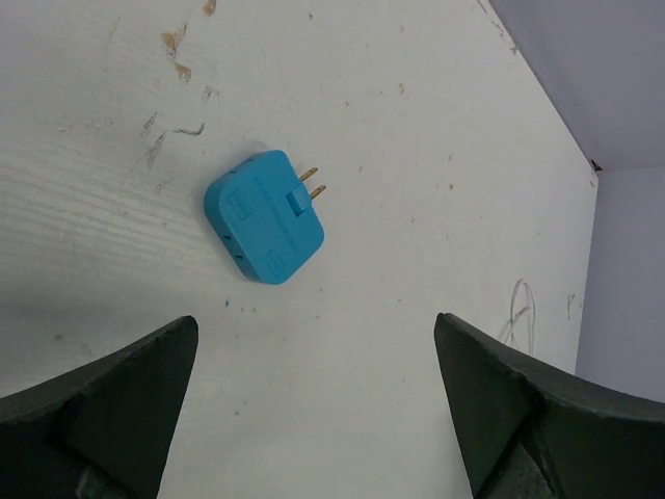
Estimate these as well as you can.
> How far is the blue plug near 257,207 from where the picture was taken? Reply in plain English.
From the viewpoint of this photo, the blue plug near 257,207 is 210 millimeters away.
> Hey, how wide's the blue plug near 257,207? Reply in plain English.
The width across the blue plug near 257,207 works out to 57 millimeters.
